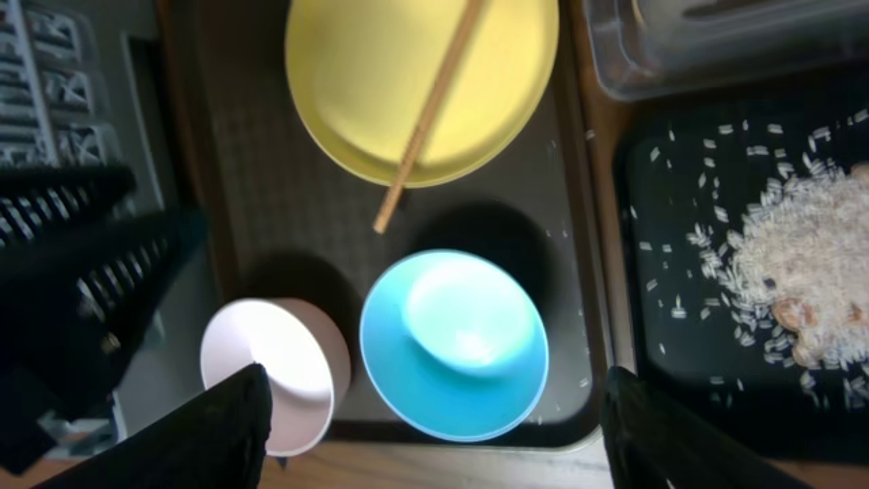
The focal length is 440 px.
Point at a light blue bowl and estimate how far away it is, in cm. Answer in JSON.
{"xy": [456, 375], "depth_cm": 31.6}
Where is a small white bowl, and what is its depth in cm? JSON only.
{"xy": [276, 333], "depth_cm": 35.1}
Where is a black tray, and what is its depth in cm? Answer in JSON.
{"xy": [774, 420], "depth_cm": 25.5}
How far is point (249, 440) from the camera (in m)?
0.09
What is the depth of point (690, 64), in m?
0.24
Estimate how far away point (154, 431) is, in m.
0.07
